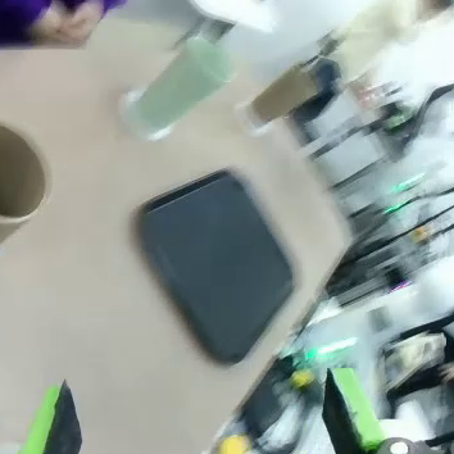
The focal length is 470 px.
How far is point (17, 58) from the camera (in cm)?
59.0
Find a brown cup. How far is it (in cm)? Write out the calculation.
Position in the image: (294, 89)
Endpoints: (273, 82), (292, 110)
Size in the image = sqrt((292 - 273)^2 + (110 - 82)^2) = 34 px
True size ≈ 7.6 cm
Depth = focal length * true size / size in the image = 470 * 7.6 / 34 = 105.1 cm
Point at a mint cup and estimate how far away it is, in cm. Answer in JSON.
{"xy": [200, 69], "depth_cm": 64.2}
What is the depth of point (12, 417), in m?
0.379
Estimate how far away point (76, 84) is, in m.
0.664
